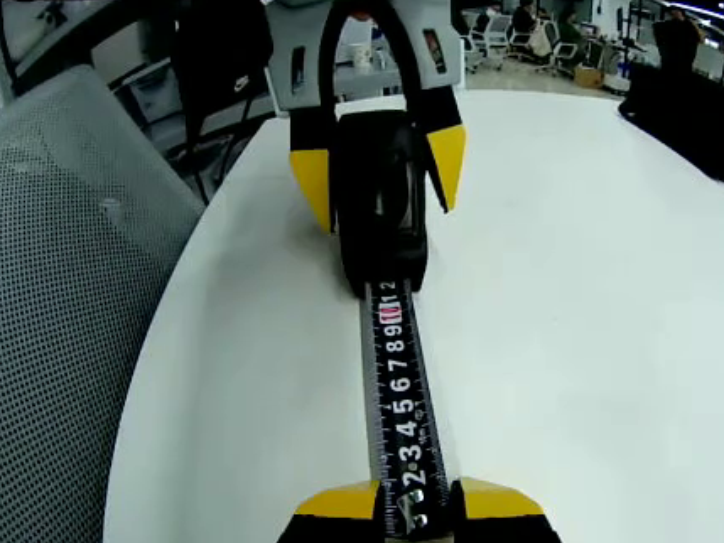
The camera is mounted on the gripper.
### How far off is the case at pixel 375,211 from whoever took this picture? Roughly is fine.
approx. 16 cm

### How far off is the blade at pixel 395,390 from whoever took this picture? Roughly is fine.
approx. 14 cm

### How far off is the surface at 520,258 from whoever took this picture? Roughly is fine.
approx. 20 cm

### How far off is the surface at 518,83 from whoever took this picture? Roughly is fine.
approx. 320 cm

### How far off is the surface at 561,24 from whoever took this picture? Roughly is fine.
approx. 316 cm

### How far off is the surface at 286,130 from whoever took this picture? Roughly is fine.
approx. 46 cm

